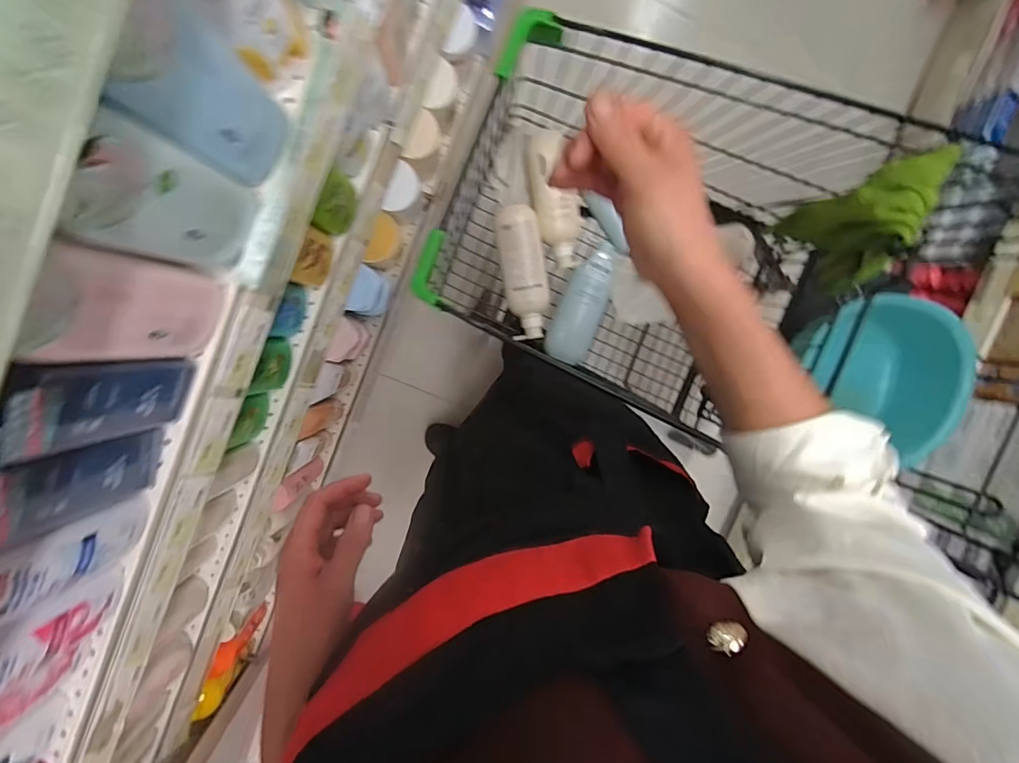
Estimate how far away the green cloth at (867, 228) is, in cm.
54.0
